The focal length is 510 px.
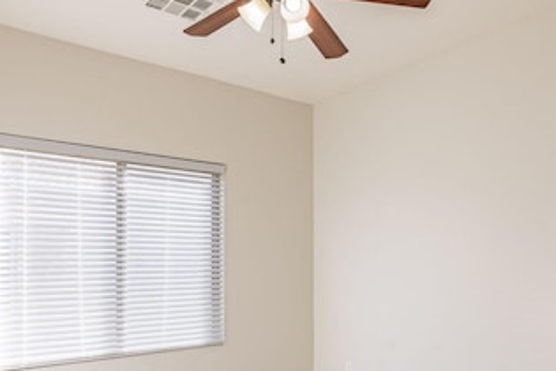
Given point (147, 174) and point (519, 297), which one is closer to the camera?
point (519, 297)

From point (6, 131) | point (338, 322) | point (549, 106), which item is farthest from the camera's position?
point (338, 322)

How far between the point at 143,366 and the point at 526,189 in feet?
10.2

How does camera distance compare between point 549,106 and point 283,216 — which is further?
point 283,216

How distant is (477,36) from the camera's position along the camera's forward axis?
3.50 m

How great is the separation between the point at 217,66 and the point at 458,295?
256 centimetres

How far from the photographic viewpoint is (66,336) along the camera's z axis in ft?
12.6

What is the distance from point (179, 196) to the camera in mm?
4417

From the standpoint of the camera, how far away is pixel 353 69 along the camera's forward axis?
166 inches

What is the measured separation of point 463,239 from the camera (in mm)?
3458

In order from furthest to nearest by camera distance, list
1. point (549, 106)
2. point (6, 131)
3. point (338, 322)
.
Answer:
point (338, 322) → point (6, 131) → point (549, 106)

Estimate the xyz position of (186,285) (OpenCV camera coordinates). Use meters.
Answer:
(-0.72, 0.84, 4.36)

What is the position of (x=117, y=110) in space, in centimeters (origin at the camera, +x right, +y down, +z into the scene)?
(-113, -52, 421)

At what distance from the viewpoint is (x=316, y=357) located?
4785 mm

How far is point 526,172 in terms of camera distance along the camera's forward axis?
309 cm

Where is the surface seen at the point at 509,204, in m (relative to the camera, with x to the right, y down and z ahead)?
(1.53, 0.11, 3.17)

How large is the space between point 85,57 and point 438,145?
103 inches

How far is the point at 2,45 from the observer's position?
3.89 meters

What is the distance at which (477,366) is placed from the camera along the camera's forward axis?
3.22 meters

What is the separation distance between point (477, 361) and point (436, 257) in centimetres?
82

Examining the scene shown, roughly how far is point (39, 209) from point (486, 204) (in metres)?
3.05

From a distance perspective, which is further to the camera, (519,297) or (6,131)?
(6,131)

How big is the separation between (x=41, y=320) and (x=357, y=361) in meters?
2.40
